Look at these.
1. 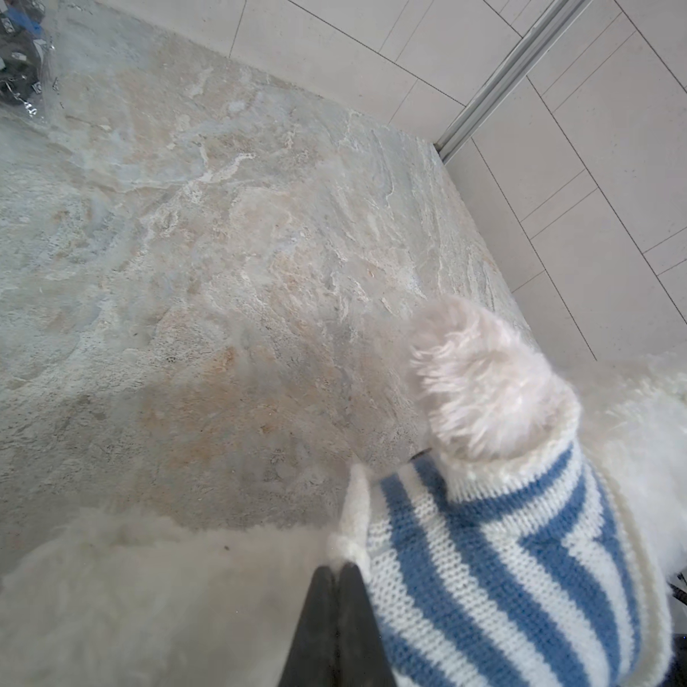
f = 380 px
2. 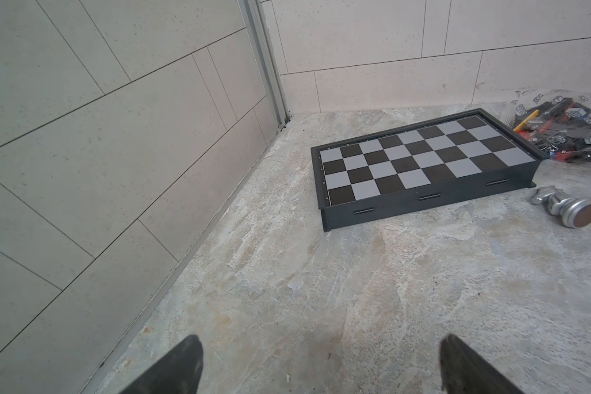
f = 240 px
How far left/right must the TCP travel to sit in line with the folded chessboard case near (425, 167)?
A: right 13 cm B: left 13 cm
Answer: A
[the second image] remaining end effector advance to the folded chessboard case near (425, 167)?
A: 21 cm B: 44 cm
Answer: A
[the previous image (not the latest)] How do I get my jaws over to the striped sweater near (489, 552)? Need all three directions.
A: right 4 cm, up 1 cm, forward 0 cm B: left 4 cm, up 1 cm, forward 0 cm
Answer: A
